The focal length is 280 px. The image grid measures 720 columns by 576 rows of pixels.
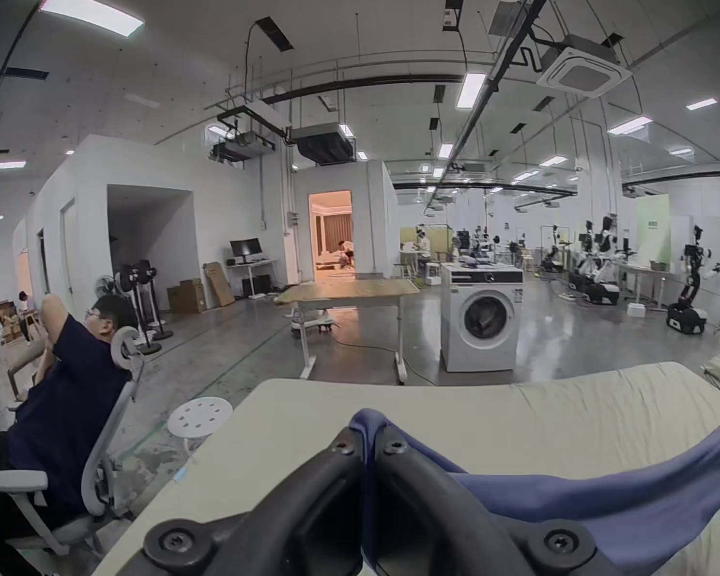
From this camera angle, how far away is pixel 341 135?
17.272ft

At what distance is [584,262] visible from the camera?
445.3 centimetres

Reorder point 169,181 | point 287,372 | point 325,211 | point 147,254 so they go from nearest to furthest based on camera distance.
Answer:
1. point 287,372
2. point 169,181
3. point 147,254
4. point 325,211

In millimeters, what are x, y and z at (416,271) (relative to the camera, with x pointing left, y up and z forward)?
(-1366, 402, 6544)

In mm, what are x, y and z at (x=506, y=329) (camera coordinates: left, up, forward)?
(-1140, -313, 1926)

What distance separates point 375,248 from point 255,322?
3817mm

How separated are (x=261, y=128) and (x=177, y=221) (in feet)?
9.810

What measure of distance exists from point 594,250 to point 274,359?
19.295 ft

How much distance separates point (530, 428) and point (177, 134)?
9.933 meters

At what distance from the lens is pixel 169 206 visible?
4538 millimetres

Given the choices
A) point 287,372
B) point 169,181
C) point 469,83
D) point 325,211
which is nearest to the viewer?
point 287,372

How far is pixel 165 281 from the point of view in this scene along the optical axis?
481.9 centimetres

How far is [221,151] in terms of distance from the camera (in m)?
5.113

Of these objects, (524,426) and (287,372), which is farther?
(287,372)

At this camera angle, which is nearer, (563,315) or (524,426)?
(524,426)

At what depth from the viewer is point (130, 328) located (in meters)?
0.748

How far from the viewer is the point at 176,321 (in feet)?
13.684

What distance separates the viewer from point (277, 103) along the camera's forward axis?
5.445m

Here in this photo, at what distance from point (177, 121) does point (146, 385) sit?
7.587m

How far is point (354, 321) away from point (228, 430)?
3.043 metres

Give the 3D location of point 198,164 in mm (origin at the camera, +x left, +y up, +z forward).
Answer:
(3184, 2491, 4526)

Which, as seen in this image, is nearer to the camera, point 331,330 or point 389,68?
point 331,330

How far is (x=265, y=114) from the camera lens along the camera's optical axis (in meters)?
3.906
